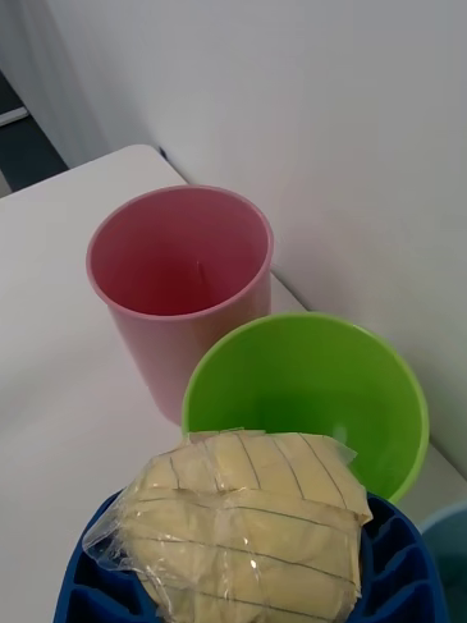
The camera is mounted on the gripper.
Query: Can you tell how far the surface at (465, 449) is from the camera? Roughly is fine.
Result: 50 centimetres
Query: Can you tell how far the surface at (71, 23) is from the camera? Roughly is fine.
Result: 108 centimetres
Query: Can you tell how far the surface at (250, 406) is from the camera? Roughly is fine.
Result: 45 centimetres
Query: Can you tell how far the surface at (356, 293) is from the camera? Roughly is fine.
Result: 56 centimetres
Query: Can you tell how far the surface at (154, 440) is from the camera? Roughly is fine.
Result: 57 centimetres
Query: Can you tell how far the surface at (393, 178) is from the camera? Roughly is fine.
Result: 42 centimetres
